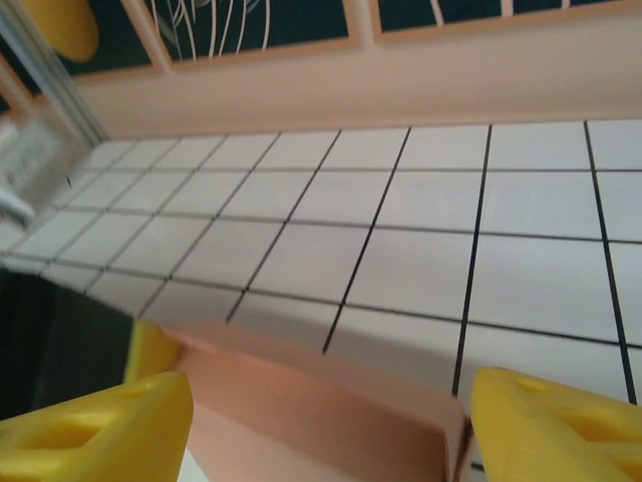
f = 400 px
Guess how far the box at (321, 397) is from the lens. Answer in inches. approximately 6.8 inches
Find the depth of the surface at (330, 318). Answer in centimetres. approximately 33.3 centimetres
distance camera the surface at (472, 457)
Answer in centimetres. approximately 23.4 centimetres
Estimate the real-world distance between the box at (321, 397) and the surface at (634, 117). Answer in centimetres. approximately 48.6 centimetres
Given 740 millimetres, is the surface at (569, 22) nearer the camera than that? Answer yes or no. yes
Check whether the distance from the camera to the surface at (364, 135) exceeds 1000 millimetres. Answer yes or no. no
